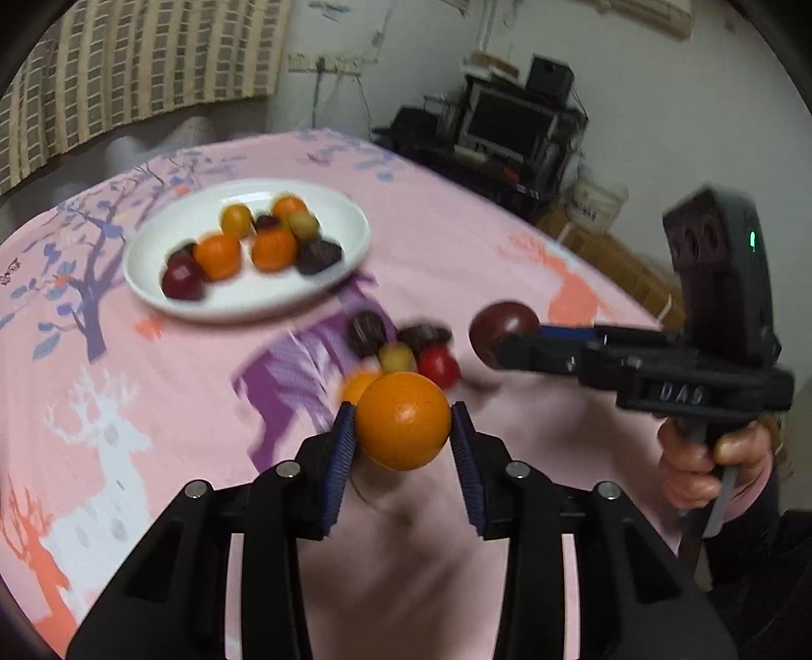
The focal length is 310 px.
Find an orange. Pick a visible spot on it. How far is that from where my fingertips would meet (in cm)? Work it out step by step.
Where the fingertips would meet: at (401, 415), depth ≈ 13.1 cm
Orange: at (401, 413), depth ≈ 10.4 cm
Forward = object depth − fingertip depth = 10.4 − 13.1 = -2.7 cm
Right of the fingertips ≈ 0.0 cm
Down from the fingertips ≈ -0.8 cm
Distance = √(forward² + right² + down²) = √((-2.7)² + 0.0² + (-0.8)²) = 2.8 cm
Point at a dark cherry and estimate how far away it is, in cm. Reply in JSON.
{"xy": [506, 317], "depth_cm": 15.9}
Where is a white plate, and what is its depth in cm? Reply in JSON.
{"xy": [156, 237], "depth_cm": 24.7}
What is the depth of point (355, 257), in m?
0.25
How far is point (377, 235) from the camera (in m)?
0.34
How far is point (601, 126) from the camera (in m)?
0.97
